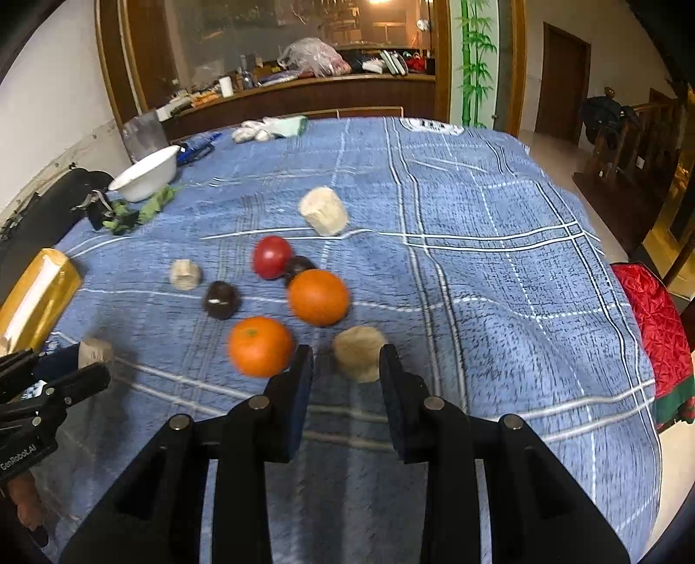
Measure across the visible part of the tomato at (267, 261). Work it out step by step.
True span ≈ 3.1 cm
Opposite edges: (260, 276), (281, 237)
Span in the image = √((281 − 260)² + (276 − 237)²) = 44 px
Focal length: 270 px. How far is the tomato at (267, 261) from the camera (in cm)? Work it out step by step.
Distance = focal length × true span ÷ span in the image = 270 × 3.1 ÷ 44 = 19.0 cm
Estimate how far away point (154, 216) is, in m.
0.287
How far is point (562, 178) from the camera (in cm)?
183.4
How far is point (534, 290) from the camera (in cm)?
15.9
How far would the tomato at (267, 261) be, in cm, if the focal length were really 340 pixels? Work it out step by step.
Distance = focal length × true span ÷ span in the image = 340 × 3.1 ÷ 44 = 24.0 cm
